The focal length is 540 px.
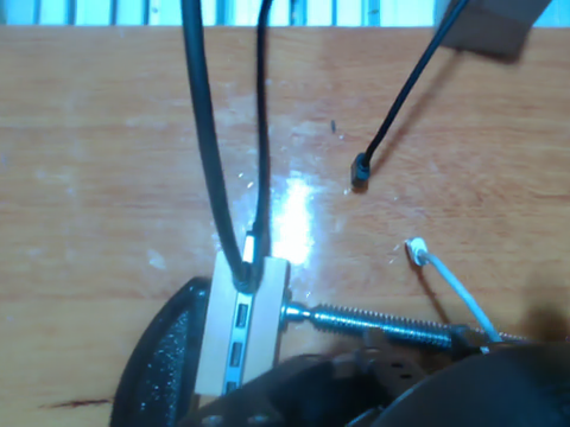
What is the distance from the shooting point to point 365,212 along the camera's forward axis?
1.040 ft

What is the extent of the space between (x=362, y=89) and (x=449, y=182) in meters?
0.077

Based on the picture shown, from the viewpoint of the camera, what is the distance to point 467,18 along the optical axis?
28.9 cm

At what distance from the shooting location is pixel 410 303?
1.015ft

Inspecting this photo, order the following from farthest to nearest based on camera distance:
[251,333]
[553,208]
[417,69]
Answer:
[553,208] → [251,333] → [417,69]

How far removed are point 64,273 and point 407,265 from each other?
0.651 ft

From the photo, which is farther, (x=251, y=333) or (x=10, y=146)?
(x=10, y=146)

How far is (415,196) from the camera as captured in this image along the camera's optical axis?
31.7cm

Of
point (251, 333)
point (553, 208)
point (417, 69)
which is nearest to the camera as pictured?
point (417, 69)

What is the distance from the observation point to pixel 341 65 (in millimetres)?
328

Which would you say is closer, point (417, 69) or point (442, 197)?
point (417, 69)

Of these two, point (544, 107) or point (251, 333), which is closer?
point (251, 333)

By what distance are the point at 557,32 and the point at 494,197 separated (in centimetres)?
11.3

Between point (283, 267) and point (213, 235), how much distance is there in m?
0.053

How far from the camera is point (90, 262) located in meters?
0.320

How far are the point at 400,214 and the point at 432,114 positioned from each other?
6.5cm

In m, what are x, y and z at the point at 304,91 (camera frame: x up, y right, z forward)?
(0.074, 0.012, 0.327)

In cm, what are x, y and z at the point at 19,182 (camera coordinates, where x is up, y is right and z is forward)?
(1.8, -15.4, 32.8)

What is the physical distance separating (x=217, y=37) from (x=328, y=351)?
200 mm

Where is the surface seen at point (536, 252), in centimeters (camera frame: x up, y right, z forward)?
(-2.3, 14.9, 31.0)

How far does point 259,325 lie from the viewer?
28.6 centimetres

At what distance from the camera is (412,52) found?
0.327 metres

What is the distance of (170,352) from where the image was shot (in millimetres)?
296
